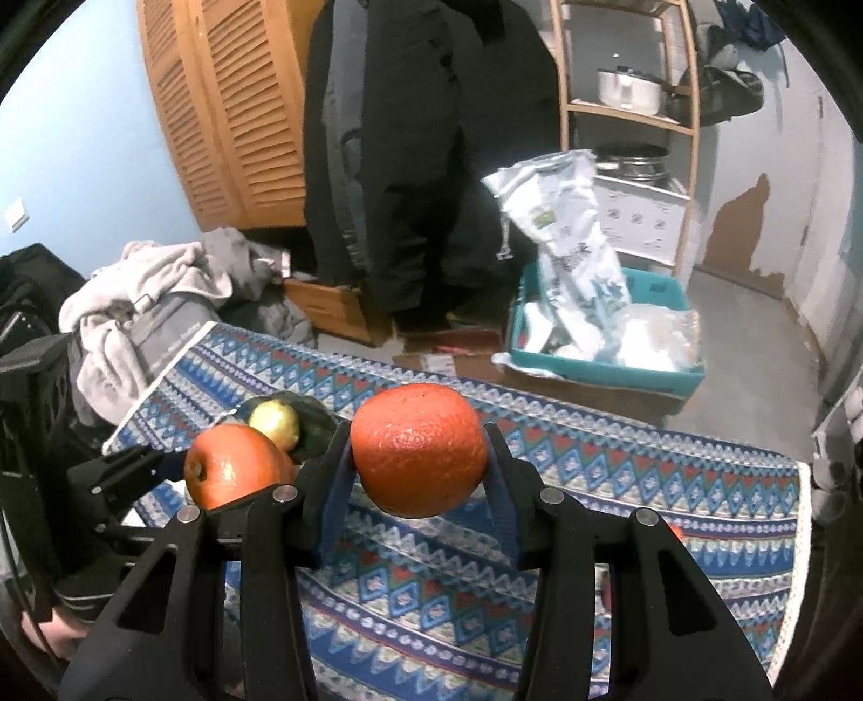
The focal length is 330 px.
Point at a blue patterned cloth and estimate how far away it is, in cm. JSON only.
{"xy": [418, 609], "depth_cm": 24.8}
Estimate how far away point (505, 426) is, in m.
0.379
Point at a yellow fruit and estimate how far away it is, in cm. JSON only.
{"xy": [276, 419], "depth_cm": 39.0}
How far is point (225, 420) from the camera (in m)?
0.449
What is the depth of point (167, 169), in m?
0.844
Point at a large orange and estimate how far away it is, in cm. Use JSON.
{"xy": [418, 441], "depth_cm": 9.1}
